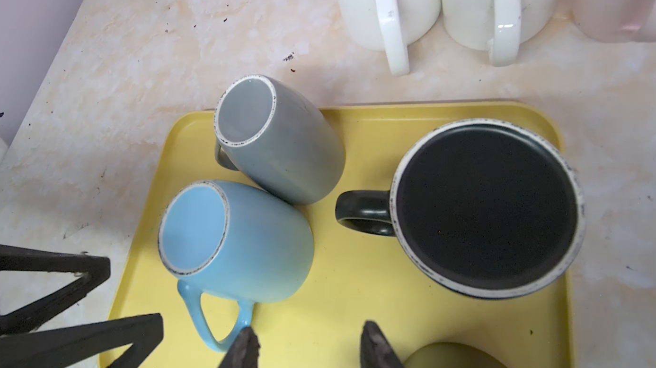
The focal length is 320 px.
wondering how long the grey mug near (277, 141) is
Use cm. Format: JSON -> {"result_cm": 11.6}
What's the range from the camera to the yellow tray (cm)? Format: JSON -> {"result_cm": 24.9}
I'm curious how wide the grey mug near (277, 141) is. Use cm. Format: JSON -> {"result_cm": 6.9}
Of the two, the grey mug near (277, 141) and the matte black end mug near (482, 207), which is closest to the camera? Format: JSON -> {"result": "matte black end mug"}
